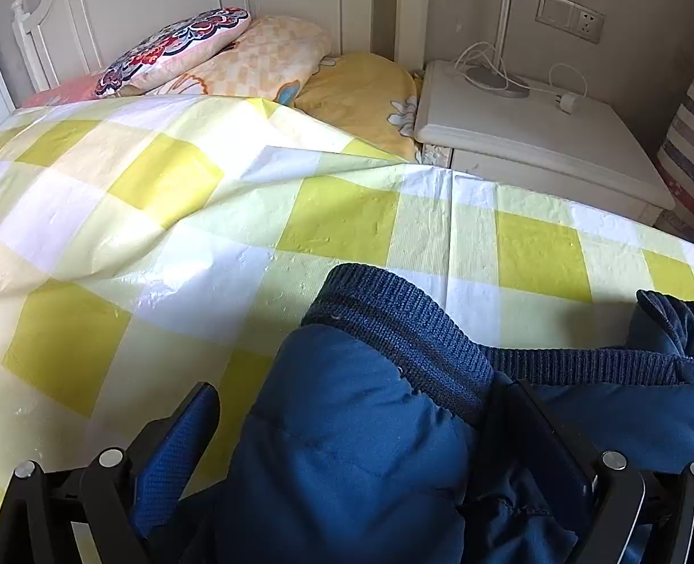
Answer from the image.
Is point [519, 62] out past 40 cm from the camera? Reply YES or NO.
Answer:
YES
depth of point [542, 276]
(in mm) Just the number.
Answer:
165
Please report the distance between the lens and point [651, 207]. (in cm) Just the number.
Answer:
46.8
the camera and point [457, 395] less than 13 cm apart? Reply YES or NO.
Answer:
YES
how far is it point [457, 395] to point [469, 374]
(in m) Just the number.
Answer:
0.007
